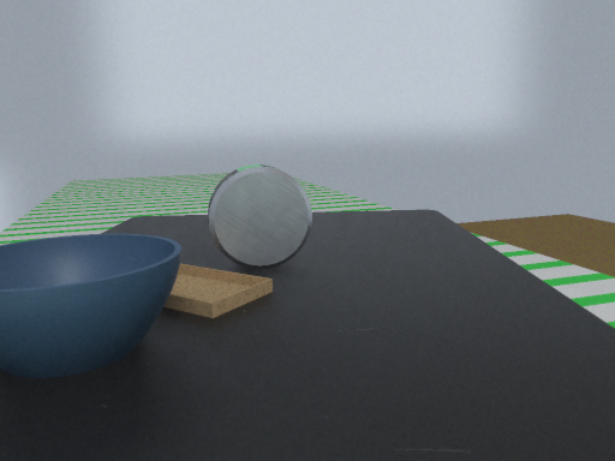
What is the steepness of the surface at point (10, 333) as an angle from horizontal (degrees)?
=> 65
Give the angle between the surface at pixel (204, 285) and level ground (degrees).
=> 1
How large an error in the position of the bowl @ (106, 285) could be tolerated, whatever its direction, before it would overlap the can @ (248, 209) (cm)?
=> 9.5
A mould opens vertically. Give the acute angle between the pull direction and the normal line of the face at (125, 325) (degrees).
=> 60
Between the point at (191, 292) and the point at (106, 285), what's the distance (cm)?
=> 14.7
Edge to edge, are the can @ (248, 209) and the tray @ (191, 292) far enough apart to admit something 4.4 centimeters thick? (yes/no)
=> No
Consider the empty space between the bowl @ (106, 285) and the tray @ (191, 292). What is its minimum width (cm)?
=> 2.7
